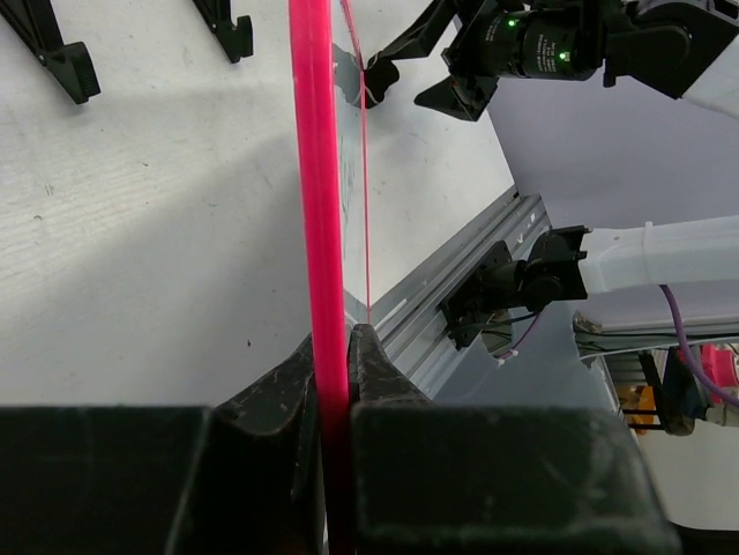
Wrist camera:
The picture puts the spot at (199, 319) at a depth of 34.2 centimeters.
The spot at (644, 63) lies at roughly 35.0 centimeters from the camera.
Judging by eye, the spot at (71, 200) is 29.1 centimeters from the camera.
